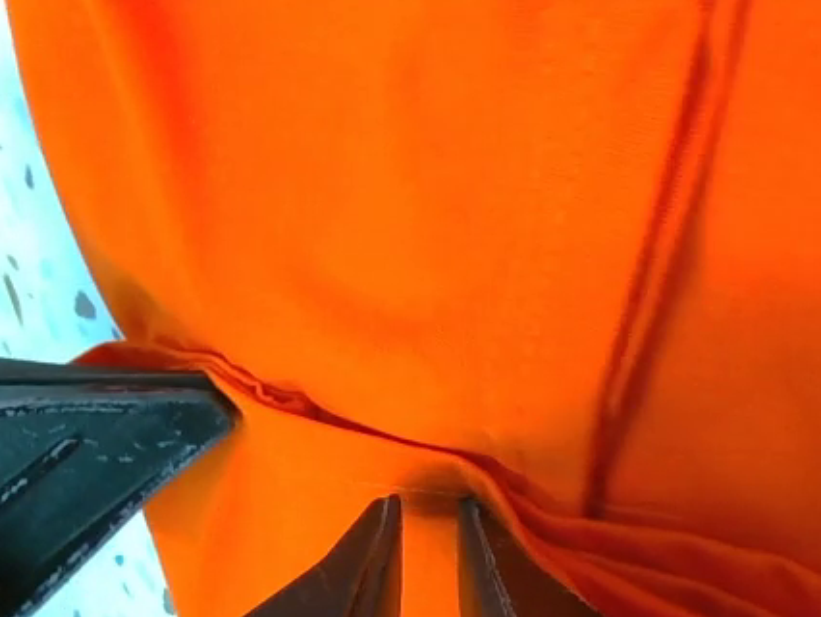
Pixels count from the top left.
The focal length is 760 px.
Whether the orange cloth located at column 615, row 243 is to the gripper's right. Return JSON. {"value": true}
